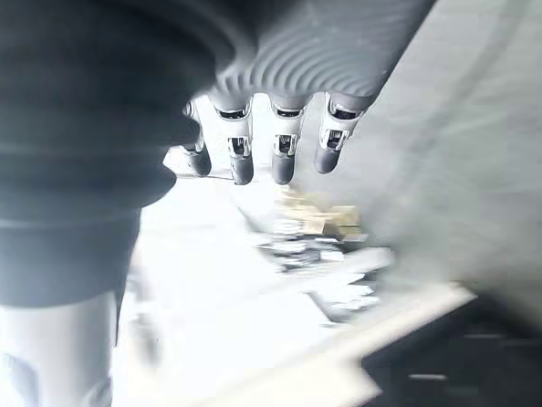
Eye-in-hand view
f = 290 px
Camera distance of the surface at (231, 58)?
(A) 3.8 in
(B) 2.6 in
B
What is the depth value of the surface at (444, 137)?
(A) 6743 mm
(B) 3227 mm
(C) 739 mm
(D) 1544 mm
C
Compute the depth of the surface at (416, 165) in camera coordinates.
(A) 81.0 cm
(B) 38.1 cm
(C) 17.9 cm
A
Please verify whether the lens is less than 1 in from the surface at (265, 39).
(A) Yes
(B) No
B
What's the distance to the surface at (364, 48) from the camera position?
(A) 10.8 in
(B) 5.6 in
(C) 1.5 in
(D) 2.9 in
D
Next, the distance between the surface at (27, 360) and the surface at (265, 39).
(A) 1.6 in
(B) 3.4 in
B
